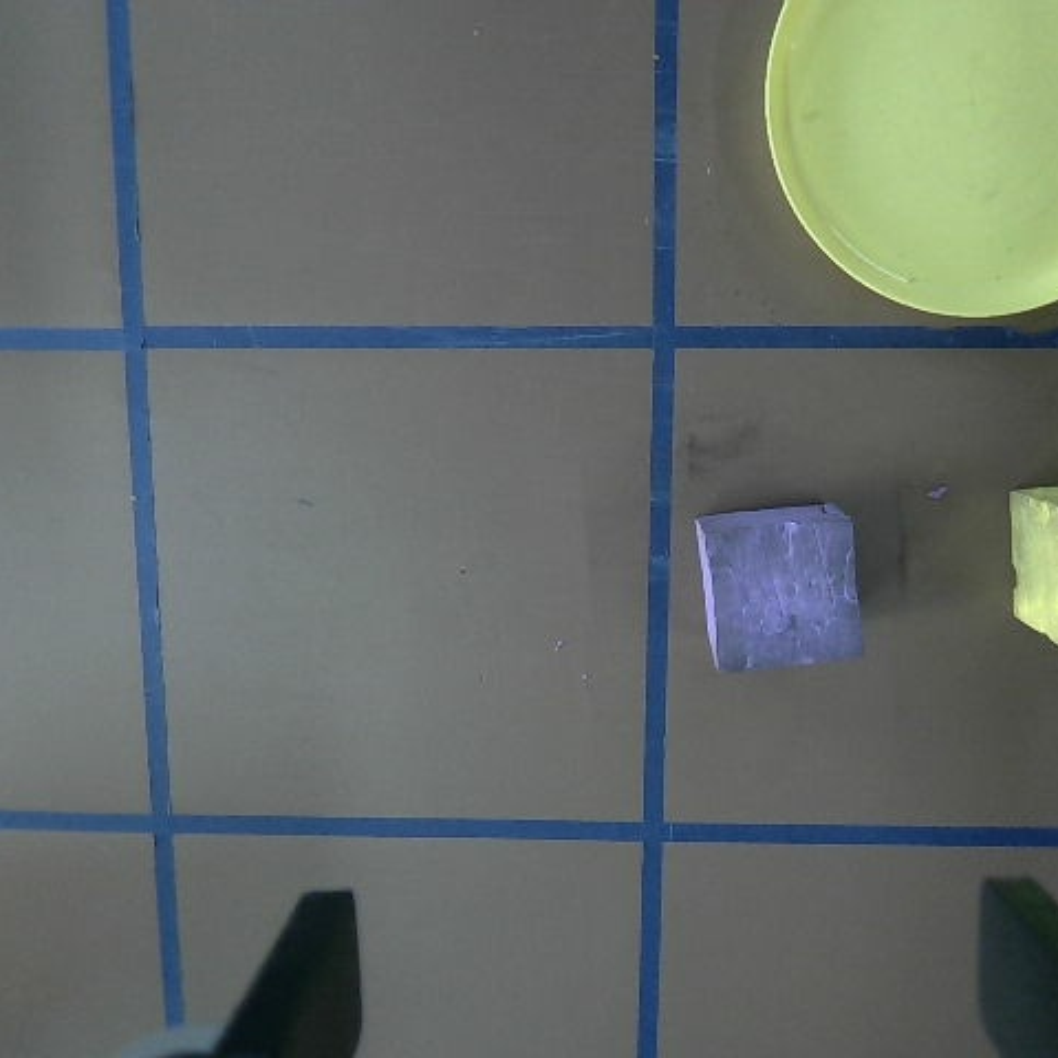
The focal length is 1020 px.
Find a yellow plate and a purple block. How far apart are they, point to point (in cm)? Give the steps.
Yellow plate: at (979, 153), depth ~ 44.1 cm
Purple block: at (779, 567), depth ~ 41.9 cm
Difference in the image plane ~ 20.1 cm
Depth difference = 44.1 - 41.9 = 2.2 cm
Straight-line distance = sqrt(difference in the image plane**2 + depth difference**2) = sqrt(20.1**2 + 2.2**2) = 20.2 cm
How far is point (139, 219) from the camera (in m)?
0.460
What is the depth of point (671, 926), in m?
0.509
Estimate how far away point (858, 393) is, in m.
0.463
